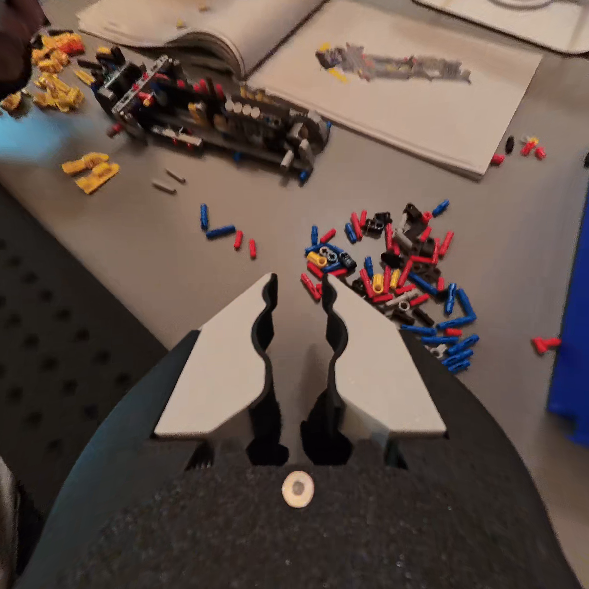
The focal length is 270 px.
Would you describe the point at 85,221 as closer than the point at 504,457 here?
No

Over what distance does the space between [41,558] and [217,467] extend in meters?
0.029

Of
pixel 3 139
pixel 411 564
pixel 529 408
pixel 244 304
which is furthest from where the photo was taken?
pixel 3 139

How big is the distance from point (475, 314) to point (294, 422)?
14.5 cm

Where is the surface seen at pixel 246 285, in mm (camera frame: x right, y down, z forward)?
(-37, -7, 208)

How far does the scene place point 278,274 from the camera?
21.0 centimetres

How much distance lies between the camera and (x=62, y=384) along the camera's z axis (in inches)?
6.49

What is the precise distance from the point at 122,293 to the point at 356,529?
22.4 cm

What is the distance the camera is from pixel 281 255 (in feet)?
0.709

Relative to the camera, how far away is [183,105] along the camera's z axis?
0.271 m

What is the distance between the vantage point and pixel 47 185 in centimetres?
25.7

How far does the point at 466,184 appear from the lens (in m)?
0.232

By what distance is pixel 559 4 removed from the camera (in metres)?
0.323

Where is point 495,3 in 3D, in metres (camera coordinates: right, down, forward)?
(0.243, -0.350, 0.329)

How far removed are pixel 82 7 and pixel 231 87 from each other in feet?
0.884

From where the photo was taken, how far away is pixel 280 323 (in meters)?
0.194

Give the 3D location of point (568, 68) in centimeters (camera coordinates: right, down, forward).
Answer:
(29.1, -23.8, 28.3)

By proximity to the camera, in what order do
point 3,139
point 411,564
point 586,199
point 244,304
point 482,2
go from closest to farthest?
point 411,564 → point 244,304 → point 586,199 → point 3,139 → point 482,2

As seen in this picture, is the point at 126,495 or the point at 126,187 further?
the point at 126,187

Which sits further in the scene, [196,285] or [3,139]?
[3,139]

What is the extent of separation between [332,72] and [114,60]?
9.68 inches

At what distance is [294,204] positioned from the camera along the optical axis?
0.771 ft

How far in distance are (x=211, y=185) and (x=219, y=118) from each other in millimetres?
66
